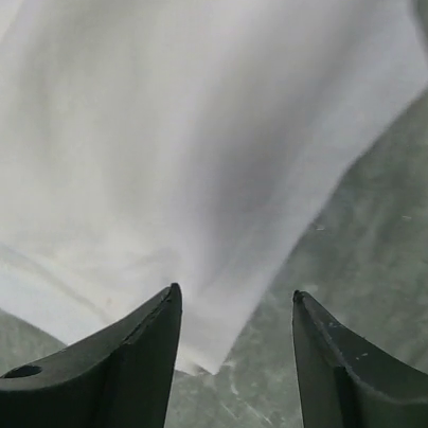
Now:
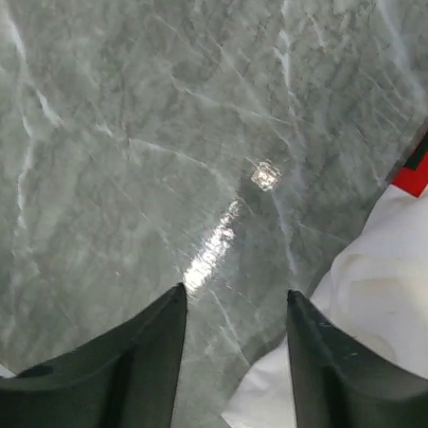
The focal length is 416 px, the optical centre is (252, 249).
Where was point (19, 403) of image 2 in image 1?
on the gripper
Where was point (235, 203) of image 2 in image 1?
out of view
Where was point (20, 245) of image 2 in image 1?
out of view
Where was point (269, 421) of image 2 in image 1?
out of view
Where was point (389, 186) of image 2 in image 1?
out of view
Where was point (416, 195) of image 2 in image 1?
out of view
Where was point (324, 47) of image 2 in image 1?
out of view
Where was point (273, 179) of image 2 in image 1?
out of view
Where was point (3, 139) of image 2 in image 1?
out of view
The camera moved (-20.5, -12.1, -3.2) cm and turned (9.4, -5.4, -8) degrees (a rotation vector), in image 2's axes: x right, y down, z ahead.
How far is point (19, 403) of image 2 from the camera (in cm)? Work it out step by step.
Same point in image 1: it moves with the camera, so can't triangulate
Depth by eye ≈ 4.6 cm
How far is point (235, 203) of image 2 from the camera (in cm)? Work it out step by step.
Same point in image 1: out of view, so can't triangulate
Depth by eye ≈ 22.6 cm
